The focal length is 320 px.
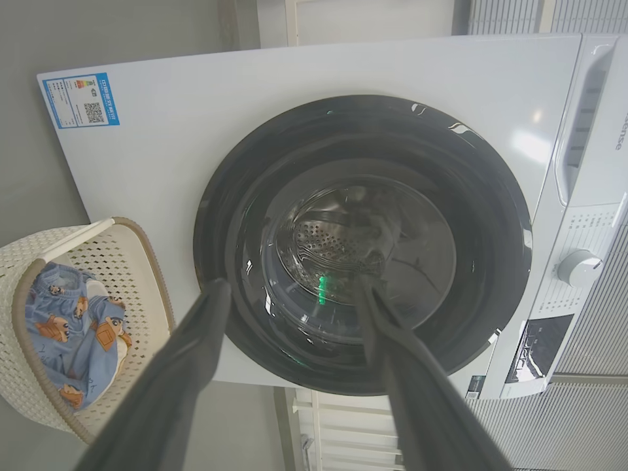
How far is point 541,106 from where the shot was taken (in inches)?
15.31

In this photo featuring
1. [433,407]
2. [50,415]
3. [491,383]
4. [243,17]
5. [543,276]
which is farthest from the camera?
[243,17]

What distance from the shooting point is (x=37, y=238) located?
0.40 m

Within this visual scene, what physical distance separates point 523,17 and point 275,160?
4.155ft

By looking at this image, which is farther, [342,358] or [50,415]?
[342,358]

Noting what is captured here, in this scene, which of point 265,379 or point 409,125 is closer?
point 409,125

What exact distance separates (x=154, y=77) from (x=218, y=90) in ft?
0.29

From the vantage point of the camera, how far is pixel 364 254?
54.3 cm

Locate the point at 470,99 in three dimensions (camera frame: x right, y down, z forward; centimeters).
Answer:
(18.5, -16.0, 39.1)

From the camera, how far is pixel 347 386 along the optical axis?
556mm

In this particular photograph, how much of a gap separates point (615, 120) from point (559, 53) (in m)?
0.11

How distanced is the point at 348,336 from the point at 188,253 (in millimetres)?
308

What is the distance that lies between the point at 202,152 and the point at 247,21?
946 millimetres

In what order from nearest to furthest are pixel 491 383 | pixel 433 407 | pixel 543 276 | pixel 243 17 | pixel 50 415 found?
1. pixel 433 407
2. pixel 50 415
3. pixel 543 276
4. pixel 491 383
5. pixel 243 17

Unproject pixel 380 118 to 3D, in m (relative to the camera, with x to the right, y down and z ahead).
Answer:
(0.078, -0.136, 0.385)

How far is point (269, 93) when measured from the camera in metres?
0.41

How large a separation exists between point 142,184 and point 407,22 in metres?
1.18

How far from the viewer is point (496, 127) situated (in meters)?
0.40

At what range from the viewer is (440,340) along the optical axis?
0.51 meters

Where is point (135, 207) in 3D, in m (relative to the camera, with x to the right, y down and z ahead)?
(-0.281, -0.044, 0.501)

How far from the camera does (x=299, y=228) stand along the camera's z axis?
1.745 feet

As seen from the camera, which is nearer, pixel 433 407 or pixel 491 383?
pixel 433 407

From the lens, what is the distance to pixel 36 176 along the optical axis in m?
0.46
